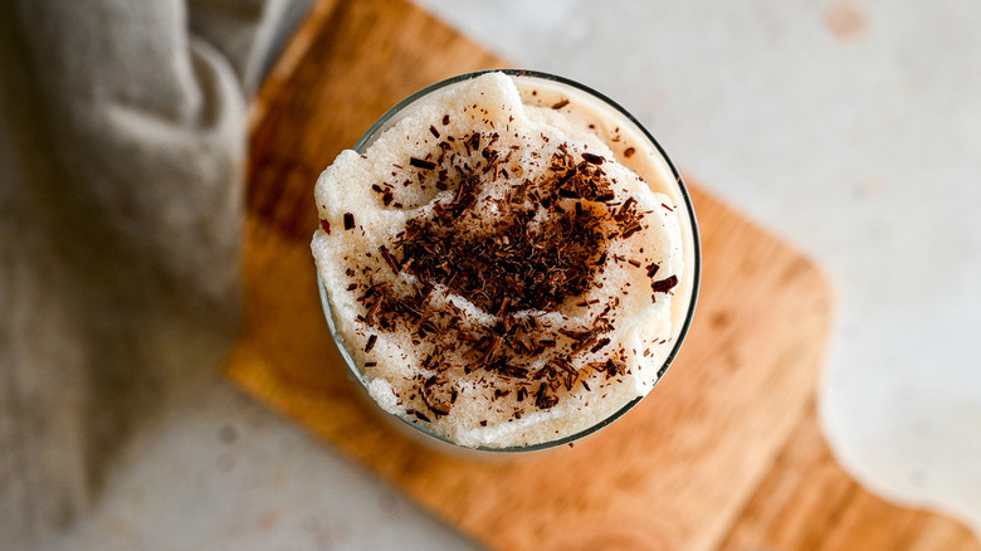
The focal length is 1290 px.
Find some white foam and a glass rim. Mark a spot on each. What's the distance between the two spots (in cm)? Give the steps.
White foam: pixel (425, 198), depth ≈ 27.0 cm
Glass rim: pixel (694, 258), depth ≈ 28.3 cm
Offset in the image plane ≈ 6.0 cm
Depth offset = 28.3 − 27.0 = 1.3 cm
Straight-line distance = √(offset in the image plane² + depth offset²) = √(6.0² + 1.3²) = 6.1 cm
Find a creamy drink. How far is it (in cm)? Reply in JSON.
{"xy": [504, 261], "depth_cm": 26.9}
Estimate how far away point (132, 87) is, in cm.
36.7
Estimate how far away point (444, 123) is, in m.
0.268
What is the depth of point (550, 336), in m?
0.270
